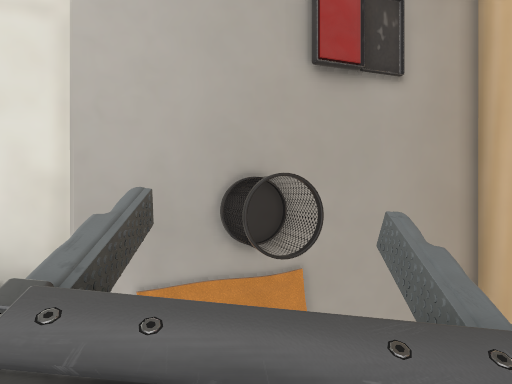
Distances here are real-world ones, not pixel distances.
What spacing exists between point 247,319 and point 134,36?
0.37m

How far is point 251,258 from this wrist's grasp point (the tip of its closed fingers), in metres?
0.25

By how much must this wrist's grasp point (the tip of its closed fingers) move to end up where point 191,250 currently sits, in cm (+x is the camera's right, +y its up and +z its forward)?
(-7.9, -5.4, 22.0)

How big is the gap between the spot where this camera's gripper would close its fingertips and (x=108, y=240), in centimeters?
7.4

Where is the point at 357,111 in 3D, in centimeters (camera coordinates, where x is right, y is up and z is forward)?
(13.9, 11.0, 45.7)

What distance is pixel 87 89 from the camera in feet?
1.14

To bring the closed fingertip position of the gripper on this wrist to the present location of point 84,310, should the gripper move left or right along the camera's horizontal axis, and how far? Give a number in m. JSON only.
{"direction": "left", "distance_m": 0.041}

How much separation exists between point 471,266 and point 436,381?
1.849ft

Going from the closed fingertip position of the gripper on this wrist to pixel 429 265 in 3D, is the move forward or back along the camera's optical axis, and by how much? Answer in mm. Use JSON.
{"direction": "back", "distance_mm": 43}

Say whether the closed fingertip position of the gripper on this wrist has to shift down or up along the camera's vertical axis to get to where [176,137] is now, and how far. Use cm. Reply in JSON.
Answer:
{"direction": "up", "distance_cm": 7.4}

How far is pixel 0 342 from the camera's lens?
61 millimetres

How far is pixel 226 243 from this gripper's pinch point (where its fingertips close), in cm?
24.2

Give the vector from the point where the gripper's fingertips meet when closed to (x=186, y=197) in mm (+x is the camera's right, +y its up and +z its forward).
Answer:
(-85, 6, 218)

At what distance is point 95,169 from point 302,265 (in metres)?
0.27

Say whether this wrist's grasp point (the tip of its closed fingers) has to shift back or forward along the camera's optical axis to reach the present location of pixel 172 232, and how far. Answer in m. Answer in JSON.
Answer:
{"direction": "forward", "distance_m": 0.213}

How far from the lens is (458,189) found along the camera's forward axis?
51.8 centimetres

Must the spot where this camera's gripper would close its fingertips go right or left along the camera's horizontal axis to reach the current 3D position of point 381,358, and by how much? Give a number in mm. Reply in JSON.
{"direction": "right", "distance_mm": 19}

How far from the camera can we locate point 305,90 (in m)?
0.43

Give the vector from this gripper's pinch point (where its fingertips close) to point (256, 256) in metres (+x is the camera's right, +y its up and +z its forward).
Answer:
(-0.005, -0.066, 0.246)

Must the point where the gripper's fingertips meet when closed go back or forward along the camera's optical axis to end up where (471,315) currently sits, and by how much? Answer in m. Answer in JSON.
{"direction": "back", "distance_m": 0.066}
